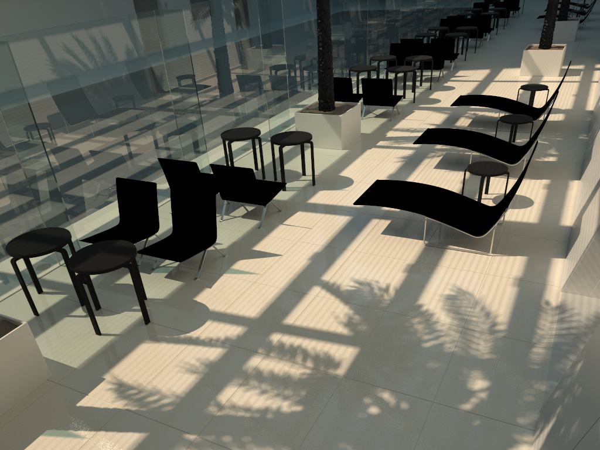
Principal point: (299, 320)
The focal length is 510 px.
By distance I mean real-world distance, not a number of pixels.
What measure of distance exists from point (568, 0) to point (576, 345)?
1854 centimetres

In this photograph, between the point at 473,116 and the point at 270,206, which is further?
the point at 473,116

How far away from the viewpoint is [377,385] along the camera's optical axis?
4.54 m

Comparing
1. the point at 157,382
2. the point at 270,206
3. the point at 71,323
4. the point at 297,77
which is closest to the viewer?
the point at 157,382

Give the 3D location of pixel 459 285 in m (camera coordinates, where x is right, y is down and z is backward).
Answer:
(1.80, -0.39, -5.77)

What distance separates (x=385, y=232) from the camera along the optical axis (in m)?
6.97

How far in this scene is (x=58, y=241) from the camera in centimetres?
560

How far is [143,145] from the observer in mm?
7637

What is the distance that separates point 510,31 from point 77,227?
69.5 feet

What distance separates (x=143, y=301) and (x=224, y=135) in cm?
431

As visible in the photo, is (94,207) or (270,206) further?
(270,206)

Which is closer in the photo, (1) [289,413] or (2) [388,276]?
(1) [289,413]

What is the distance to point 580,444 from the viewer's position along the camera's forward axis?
2855 millimetres

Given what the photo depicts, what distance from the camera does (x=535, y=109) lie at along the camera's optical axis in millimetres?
10506

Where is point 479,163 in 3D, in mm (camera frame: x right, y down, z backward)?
(2613, -2290, -7457)

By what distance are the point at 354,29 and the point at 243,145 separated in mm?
5882

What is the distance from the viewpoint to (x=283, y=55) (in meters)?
9.68

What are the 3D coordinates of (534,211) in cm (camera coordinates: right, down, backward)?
(330, -153, -720)

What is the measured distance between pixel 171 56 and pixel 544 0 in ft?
103

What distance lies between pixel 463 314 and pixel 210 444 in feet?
9.54

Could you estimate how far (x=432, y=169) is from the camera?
879 centimetres

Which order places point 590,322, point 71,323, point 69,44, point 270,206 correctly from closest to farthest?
point 590,322
point 71,323
point 69,44
point 270,206

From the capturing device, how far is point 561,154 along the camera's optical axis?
29.4 feet
